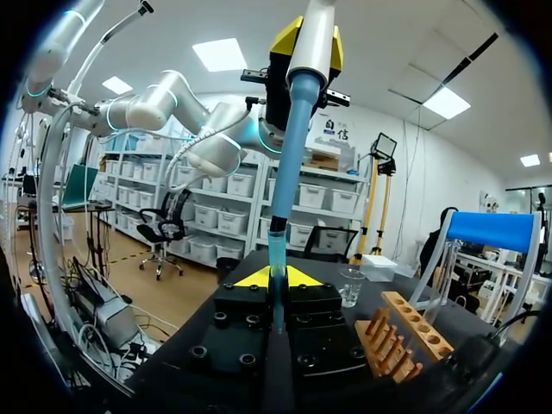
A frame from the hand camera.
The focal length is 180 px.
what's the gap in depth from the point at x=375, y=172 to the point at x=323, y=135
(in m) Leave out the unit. 0.65
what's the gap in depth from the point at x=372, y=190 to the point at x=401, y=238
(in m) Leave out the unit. 0.53
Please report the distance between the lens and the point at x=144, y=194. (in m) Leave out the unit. 2.05
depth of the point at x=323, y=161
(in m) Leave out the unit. 2.10
